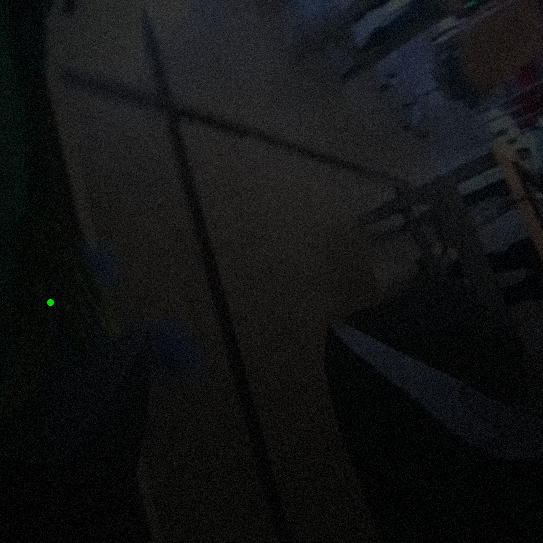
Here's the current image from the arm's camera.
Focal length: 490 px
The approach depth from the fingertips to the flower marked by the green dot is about 301 millimeters.
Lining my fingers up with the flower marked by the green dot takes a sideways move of 148 millimeters to the left.
